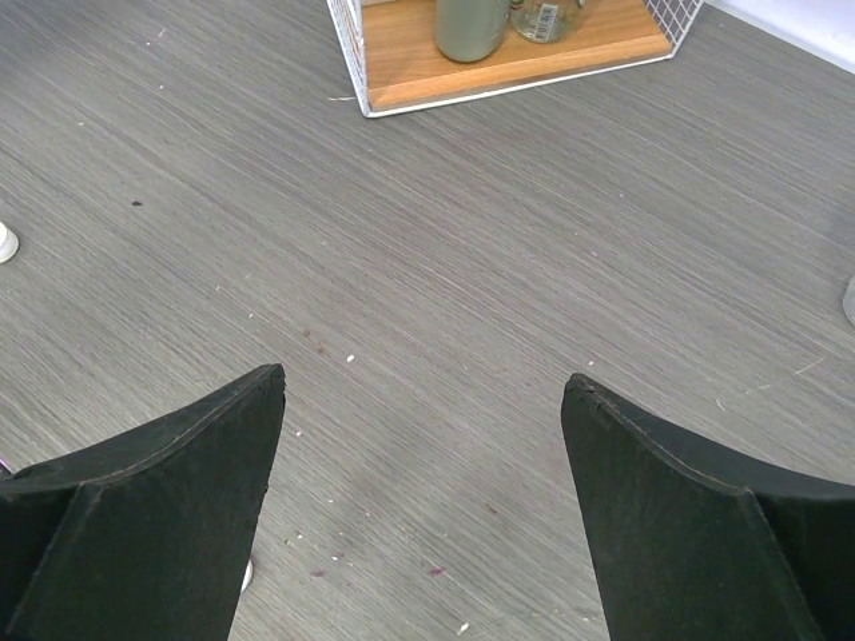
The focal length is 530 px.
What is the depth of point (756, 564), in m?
0.06
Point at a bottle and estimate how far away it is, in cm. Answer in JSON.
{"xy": [470, 27], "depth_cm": 42.8}
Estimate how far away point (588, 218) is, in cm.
42.4
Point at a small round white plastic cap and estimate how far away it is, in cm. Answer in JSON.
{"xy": [10, 243], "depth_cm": 38.3}
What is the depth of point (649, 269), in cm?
40.9
